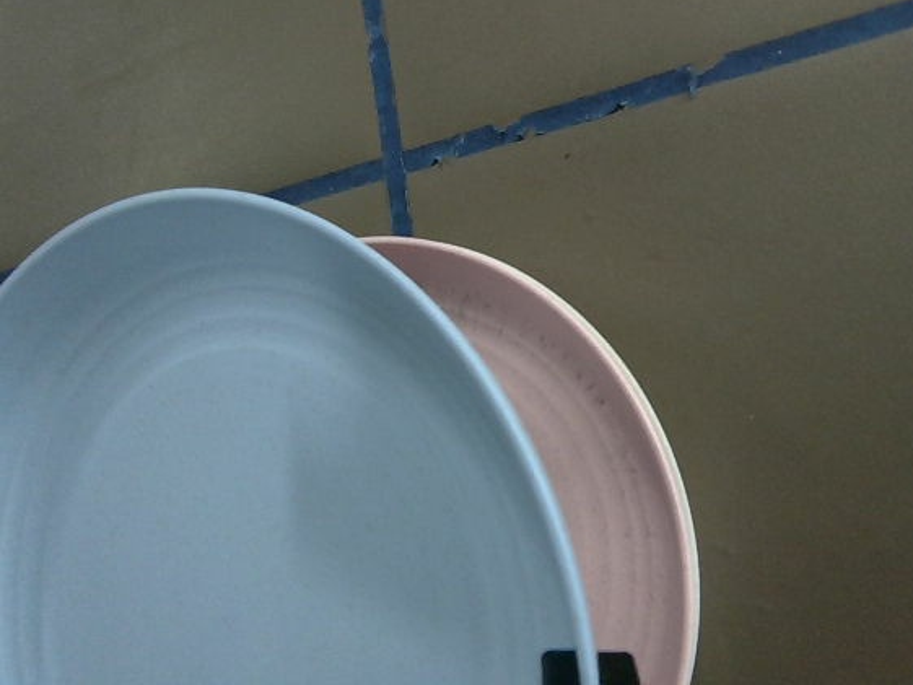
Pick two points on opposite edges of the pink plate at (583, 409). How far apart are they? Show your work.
Actual span ~ 14.4 cm
Opposite edges: (465, 249), (694, 647)
Span in pixels = sqrt((694 - 465)**2 + (647 - 249)**2) = 459 px
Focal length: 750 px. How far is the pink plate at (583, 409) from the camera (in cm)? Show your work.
Distance = focal length * actual span / span in pixels = 750 * 14.4 / 459 = 23.5 cm
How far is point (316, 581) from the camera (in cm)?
19.0
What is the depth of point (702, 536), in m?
0.252
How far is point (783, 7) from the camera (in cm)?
26.5
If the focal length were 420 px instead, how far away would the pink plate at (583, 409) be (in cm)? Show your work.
Distance = focal length * actual span / span in pixels = 420 * 14.4 / 459 = 13.2 cm
